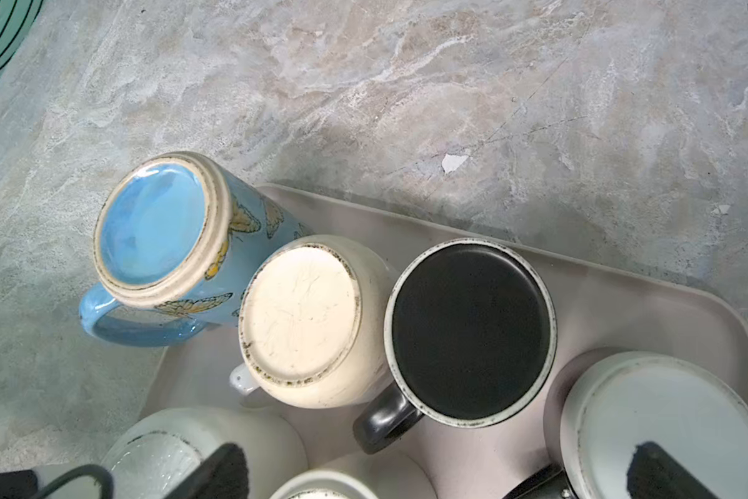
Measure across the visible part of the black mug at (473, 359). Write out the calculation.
Real size ≈ 7.4 cm
Opposite edges: (384, 334), (545, 380)
Size in pixels = √((545 - 384)² + (380 - 334)²) = 167 px
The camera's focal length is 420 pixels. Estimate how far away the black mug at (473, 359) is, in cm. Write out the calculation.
Distance = focal length × real size / size in pixels = 420 × 7.4 / 167 = 18.6 cm
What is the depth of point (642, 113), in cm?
30.9
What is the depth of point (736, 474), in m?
0.149
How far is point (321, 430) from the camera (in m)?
0.287
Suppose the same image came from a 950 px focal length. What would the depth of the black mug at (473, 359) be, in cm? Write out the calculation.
Distance = focal length × real size / size in pixels = 950 × 7.4 / 167 = 42.1 cm
